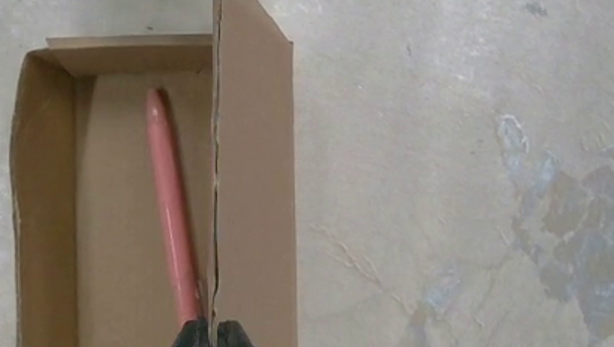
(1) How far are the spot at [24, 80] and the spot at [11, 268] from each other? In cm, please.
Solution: 9 cm
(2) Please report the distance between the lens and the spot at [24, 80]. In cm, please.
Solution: 28 cm
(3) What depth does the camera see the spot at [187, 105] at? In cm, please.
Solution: 30 cm
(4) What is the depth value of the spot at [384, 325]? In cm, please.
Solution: 31 cm
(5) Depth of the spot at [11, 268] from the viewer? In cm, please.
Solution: 29 cm
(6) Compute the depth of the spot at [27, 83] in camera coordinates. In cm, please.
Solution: 28 cm
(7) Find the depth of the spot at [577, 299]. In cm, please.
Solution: 32 cm
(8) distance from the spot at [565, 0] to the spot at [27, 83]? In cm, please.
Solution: 25 cm
